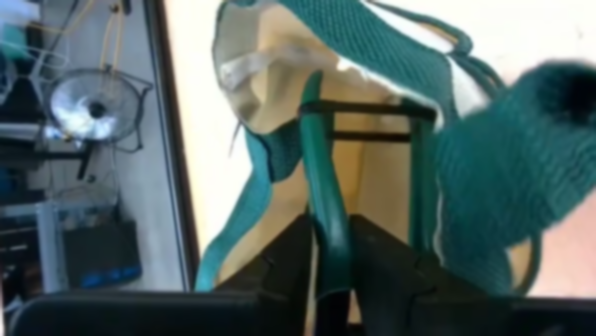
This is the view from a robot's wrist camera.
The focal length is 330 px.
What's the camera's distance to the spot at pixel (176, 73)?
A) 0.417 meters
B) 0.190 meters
A)
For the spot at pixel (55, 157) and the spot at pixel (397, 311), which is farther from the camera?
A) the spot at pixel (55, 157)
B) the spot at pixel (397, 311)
A)
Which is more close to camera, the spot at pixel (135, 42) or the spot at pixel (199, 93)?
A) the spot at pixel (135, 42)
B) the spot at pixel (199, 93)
B)
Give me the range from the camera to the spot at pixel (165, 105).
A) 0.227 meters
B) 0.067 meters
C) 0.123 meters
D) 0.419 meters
D)
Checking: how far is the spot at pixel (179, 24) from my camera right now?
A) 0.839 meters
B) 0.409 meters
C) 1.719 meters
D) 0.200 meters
B)
